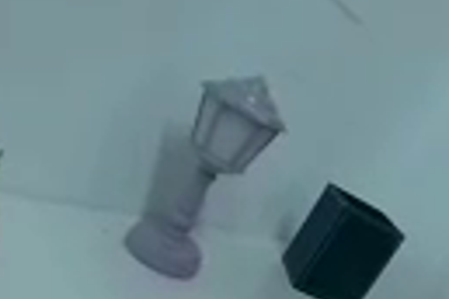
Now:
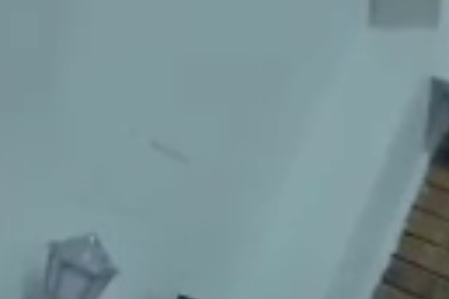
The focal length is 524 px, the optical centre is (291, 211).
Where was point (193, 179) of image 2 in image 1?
[361, 50]
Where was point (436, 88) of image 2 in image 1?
out of view
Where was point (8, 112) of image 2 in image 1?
out of view
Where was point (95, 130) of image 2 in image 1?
out of view
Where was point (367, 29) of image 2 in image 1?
out of view
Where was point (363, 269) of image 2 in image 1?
out of view
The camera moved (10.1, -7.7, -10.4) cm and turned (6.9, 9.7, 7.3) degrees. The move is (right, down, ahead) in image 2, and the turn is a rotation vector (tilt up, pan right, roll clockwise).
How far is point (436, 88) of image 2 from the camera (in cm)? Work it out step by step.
In image 1: out of view, so can't triangulate
Depth by eye: about 101.9 cm
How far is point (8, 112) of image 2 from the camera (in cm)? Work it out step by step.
In image 1: out of view, so can't triangulate
Depth by eye: about 49.3 cm
